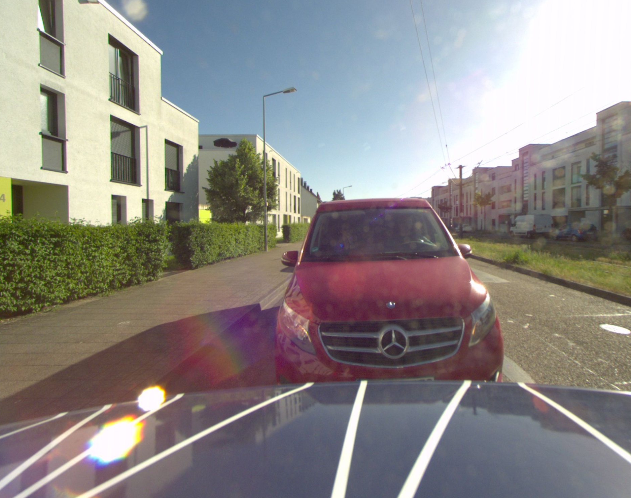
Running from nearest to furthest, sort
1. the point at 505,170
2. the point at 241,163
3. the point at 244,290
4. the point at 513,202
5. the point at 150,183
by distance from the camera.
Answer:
1. the point at 244,290
2. the point at 150,183
3. the point at 241,163
4. the point at 513,202
5. the point at 505,170

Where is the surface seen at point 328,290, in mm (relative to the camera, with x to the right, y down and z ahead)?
(144, 349, 2682)

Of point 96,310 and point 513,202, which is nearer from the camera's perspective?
point 96,310

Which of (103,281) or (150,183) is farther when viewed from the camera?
(150,183)

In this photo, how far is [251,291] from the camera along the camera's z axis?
7.81 metres

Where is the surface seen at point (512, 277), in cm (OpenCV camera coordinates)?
(568, 82, 802)

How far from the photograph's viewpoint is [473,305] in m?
2.32

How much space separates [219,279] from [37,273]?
4124 millimetres

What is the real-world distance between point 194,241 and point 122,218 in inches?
165

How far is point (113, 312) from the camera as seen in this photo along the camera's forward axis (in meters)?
6.33

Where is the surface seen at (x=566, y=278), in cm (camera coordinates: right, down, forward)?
(589, 71, 634)

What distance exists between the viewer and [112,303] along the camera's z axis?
6927 mm

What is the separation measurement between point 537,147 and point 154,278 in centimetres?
4998

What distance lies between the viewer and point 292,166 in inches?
1573

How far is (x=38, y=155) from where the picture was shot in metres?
9.64

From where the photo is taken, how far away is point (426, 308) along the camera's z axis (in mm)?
2229

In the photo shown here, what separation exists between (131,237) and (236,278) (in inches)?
115

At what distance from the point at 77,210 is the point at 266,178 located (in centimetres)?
972

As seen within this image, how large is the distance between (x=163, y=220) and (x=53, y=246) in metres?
9.36

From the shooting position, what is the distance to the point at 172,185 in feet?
52.8

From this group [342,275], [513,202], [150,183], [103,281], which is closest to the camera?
[342,275]

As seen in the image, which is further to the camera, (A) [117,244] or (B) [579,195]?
(B) [579,195]

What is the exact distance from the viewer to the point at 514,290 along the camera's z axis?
6662 millimetres
